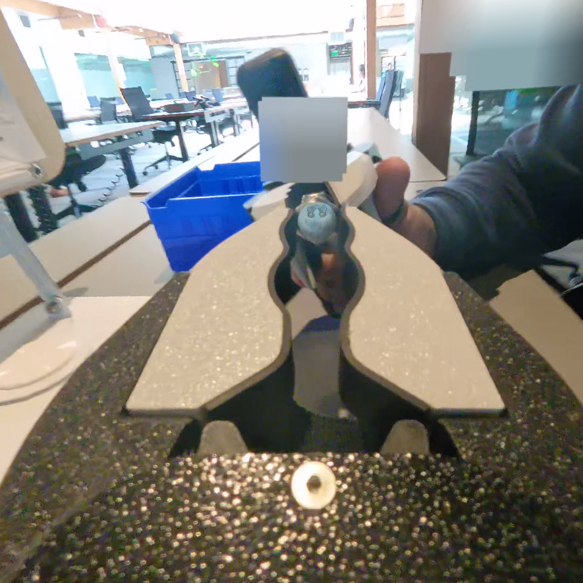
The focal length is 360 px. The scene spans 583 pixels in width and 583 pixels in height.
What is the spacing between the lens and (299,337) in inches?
13.62

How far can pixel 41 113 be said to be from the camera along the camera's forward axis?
381 mm

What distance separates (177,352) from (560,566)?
2.60 inches

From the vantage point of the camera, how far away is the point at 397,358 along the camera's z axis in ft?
0.237

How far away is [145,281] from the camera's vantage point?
0.478 m

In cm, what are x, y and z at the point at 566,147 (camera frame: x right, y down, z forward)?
(28.0, -14.8, 32.6)

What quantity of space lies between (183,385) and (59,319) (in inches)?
15.79

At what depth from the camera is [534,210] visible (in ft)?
1.208

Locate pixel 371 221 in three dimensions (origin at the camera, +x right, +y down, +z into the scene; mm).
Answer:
(26, -23, 112)

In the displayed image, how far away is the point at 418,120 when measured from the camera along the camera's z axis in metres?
1.652

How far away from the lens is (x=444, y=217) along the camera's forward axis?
0.347 meters

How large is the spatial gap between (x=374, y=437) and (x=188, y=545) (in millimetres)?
219

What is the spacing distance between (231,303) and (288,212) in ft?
0.149

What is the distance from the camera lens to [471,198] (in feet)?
1.162

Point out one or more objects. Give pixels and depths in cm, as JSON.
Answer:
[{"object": "blue plastic bin", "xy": [201, 218], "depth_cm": 43.5}, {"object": "metal stand", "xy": [23, 253], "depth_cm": 37.0}, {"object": "steel bolt", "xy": [316, 224], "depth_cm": 13.2}, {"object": "pale table", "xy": [99, 241], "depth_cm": 61.8}]
